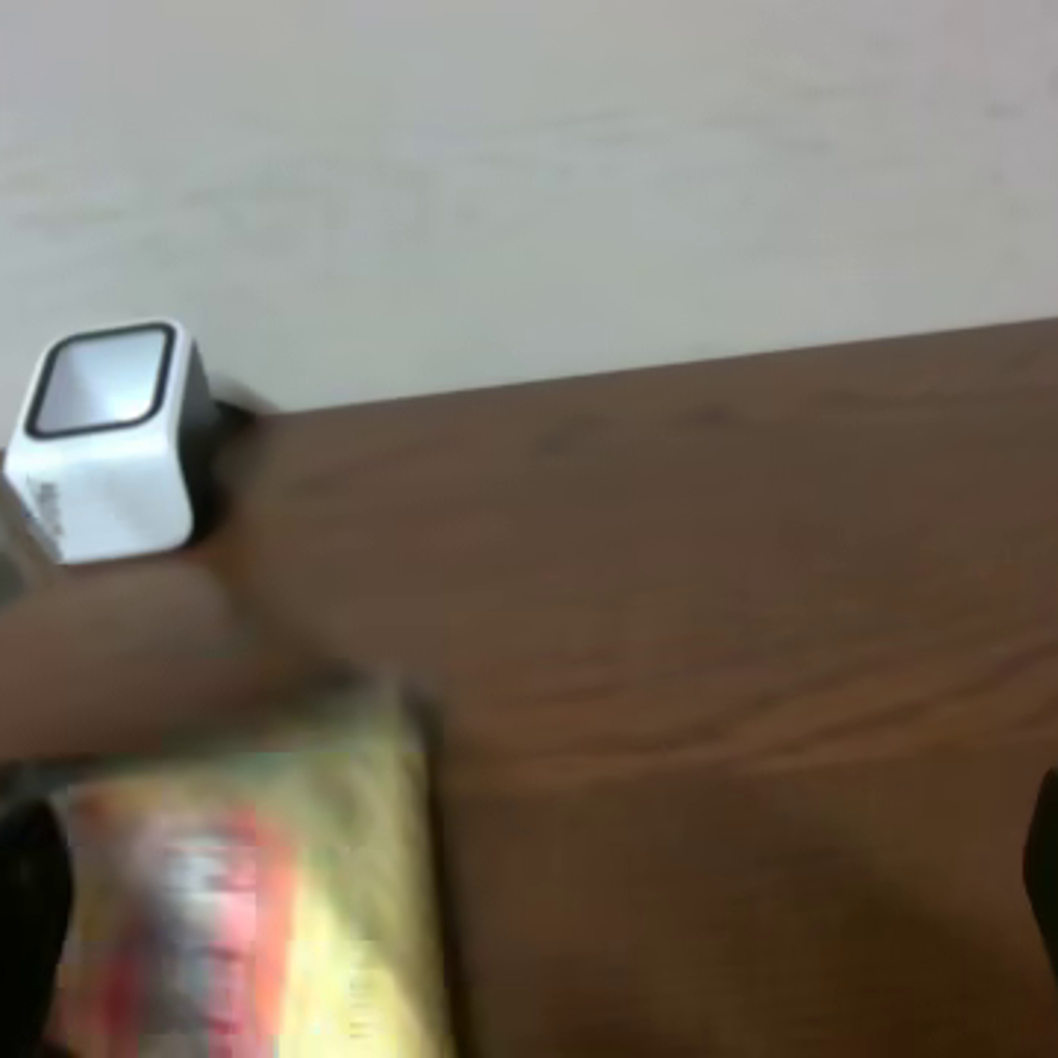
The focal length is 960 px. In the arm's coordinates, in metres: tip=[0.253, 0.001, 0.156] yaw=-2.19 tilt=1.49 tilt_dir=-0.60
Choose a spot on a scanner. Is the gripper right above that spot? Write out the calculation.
Scanner: pixel (104, 442)
Spot straight below the gripper: below the image
Offset right in the image ≈ -0.225 m
Offset up in the image ≈ 0.358 m
Image right, in the arm's axes = (cos(yaw), sin(yaw)) = (cos(-2.19), sin(-2.19)) = (-0.580, -0.814)
Image up, in the arm's axes = (-sin(yaw), cos(yaw)) = (0.814, -0.580)
Move = offset right × image right + offset up × image up = -0.225 × (-0.580, -0.814) + 0.358 × (0.814, -0.580) = (0.422, -0.024) m
Goal = tip + move = (0.253, 0.001) + (0.422, -0.024) = (0.675, -0.023) m
Length of the move = √(0.422² + (-0.024)²) = 0.423 m
Lined up (within 0.02 m)? 0.423 ≥ 0.02, so no
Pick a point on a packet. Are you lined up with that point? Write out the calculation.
Packet: pixel (260, 886)
Spot straight below the gripper: below the image
Offset right in the image ≈ -0.085 m
Offset up in the image ≈ 0.099 m
Image right, in the arm's axes = (cos(yaw), sin(yaw)) = (cos(-2.19), sin(-2.19)) = (-0.580, -0.814)
Image up, in the arm's axes = (-sin(yaw), cos(yaw)) = (0.814, -0.580)
Move = offset right × image right + offset up × image up = -0.085 × (-0.580, -0.814) + 0.099 × (0.814, -0.580) = (0.130, 0.012) m
Goal = tip + move = (0.253, 0.001) + (0.130, 0.012) = (0.383, 0.013) m
Length of the move = √(0.130² + 0.012²) = 0.131 m
Lined up (within 0.02 m)? 0.131 ≥ 0.02, so no
